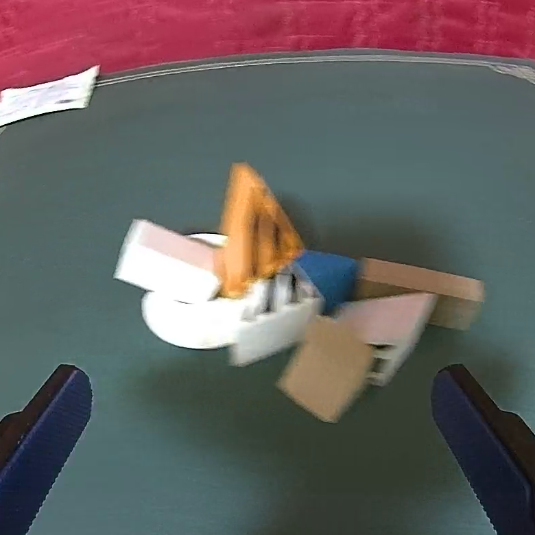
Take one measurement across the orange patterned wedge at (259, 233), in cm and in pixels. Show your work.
True size ≈ 3.5 cm
Endpoints: (220, 228), (300, 239)
Size in the image = √((300 - 220)² + (239 - 228)²) = 81 px
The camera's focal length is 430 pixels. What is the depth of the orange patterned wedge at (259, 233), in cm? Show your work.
Depth = focal length × true size / size in the image = 430 × 3.5 / 81 = 18.6 cm
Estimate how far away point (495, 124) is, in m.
0.356
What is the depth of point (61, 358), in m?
0.198
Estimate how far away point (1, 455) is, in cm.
6.4
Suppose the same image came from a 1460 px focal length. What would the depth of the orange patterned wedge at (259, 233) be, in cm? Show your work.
Depth = focal length × true size / size in the image = 1460 × 3.5 / 81 = 63.1 cm
